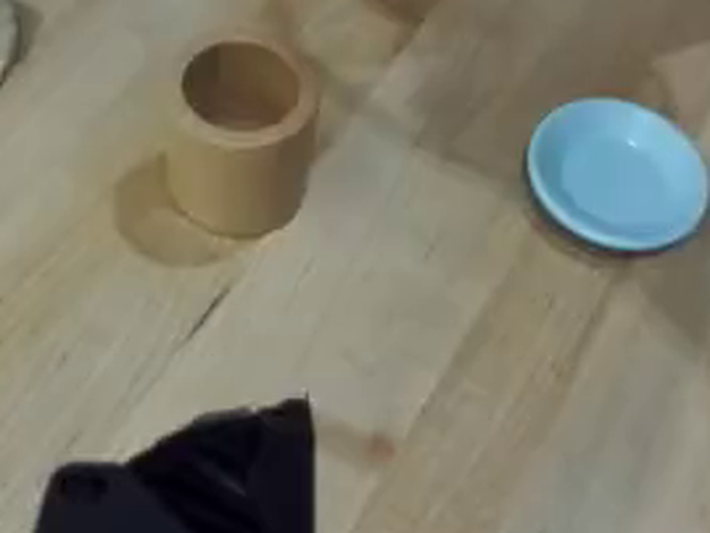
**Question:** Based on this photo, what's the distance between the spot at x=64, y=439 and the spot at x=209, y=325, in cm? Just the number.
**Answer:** 7.0

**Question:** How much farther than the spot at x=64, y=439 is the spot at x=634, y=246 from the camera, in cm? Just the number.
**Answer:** 6.7

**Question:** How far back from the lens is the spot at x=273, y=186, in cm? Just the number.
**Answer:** 37.2

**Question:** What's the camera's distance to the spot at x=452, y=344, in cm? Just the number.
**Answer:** 38.0

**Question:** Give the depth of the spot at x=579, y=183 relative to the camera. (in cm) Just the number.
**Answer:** 42.6

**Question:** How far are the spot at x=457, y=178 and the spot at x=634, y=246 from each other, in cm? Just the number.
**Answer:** 7.9

